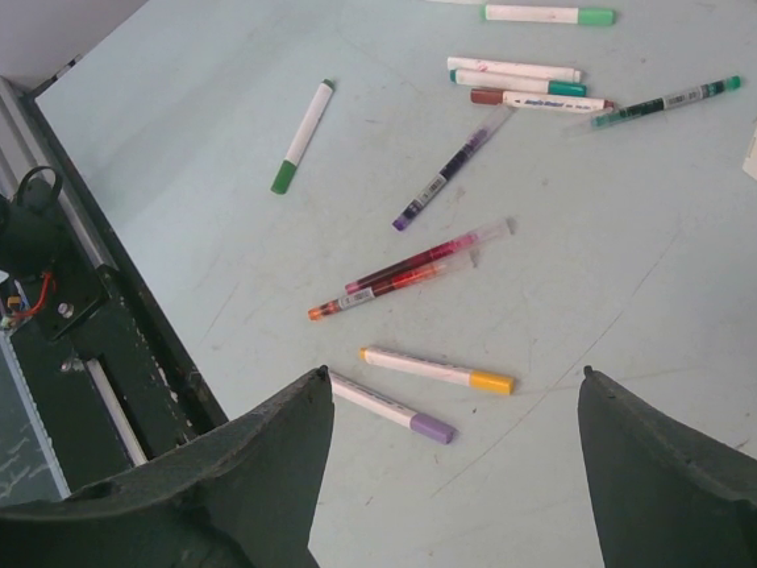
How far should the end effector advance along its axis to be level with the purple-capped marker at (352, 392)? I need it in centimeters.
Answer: About 15 centimeters
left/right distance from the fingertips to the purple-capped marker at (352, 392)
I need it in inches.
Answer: Left 3 inches
